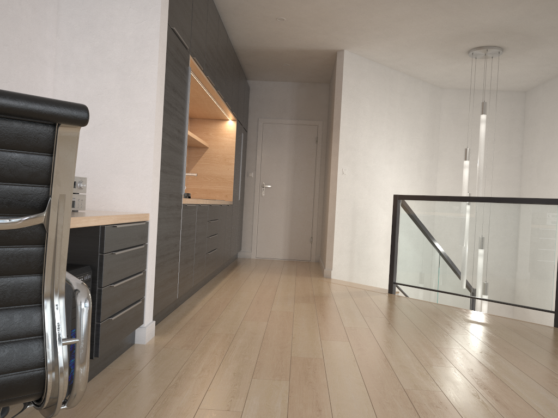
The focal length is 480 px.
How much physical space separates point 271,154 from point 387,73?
207 cm

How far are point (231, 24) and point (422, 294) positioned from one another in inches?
139

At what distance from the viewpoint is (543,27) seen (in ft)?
15.4

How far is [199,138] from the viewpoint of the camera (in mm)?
5523

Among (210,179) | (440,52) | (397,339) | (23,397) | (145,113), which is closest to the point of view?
(23,397)

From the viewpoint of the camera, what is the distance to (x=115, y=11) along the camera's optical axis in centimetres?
277

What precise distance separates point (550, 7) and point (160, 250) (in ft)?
12.9

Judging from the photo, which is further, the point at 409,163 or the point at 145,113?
the point at 409,163

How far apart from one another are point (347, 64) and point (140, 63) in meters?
3.49

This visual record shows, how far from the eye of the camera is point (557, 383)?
2.47 meters

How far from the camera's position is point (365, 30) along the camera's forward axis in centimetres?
504

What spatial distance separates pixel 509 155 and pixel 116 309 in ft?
21.4

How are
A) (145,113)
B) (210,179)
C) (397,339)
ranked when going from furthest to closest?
(210,179)
(397,339)
(145,113)

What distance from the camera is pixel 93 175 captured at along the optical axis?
2.78 meters

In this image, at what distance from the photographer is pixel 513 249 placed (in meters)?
4.02

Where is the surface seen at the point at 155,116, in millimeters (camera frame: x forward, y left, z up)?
(2762, 708, 531)

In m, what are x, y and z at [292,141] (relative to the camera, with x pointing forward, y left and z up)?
(7.30, -0.21, 1.02)

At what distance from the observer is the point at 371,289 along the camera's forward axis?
5.04 metres

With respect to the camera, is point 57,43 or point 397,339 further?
point 397,339

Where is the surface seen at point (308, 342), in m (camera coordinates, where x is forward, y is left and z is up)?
(2.98, -0.18, -0.82)

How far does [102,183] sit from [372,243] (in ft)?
13.6

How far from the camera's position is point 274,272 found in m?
5.96
